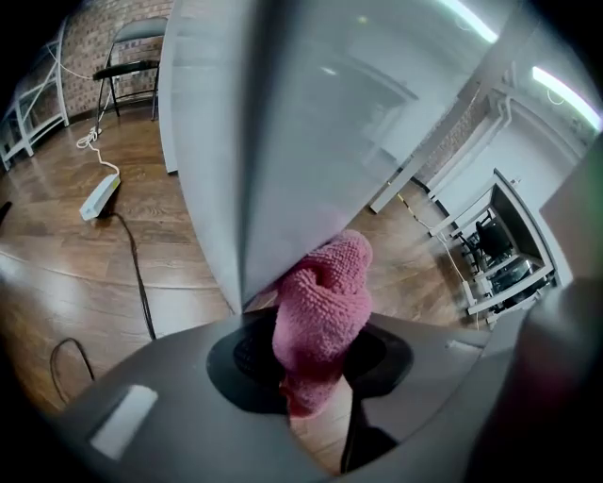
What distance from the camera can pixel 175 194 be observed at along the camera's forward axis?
29.3 cm

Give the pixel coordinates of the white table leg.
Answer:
(283, 141)

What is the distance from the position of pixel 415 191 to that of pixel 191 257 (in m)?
2.414

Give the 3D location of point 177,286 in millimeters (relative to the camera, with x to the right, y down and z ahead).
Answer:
(-231, 90, 204)

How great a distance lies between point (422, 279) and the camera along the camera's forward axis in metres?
0.549

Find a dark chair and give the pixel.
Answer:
(132,67)

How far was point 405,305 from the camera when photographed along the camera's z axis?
414mm

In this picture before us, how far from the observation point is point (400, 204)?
1.007 meters

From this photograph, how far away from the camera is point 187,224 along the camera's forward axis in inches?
10.75

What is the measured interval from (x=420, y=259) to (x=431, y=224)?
93.9 centimetres

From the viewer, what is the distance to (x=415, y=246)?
0.702m

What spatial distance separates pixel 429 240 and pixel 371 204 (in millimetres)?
656

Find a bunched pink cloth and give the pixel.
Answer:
[323,300]

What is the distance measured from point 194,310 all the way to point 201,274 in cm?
6.8

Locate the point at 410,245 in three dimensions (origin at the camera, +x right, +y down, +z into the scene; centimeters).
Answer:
(58.1, 4.4, 67.0)

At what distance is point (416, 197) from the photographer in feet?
4.950

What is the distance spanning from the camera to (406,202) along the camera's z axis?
3.659 feet

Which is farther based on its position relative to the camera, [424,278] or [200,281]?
[424,278]

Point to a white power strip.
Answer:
[100, 197]

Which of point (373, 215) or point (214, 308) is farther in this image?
point (373, 215)

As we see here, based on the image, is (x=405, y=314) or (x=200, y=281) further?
(x=405, y=314)
